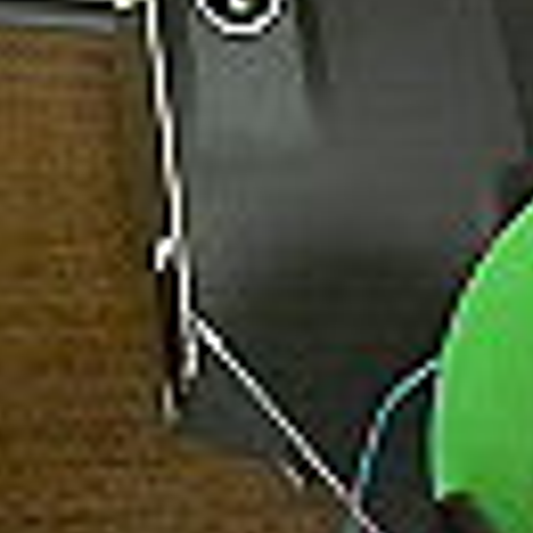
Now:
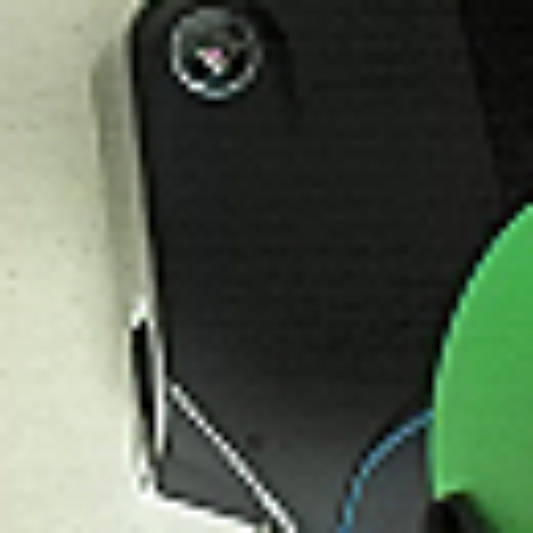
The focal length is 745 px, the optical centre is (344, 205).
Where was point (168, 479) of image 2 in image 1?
[195, 422]
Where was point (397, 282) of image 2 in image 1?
[419, 227]
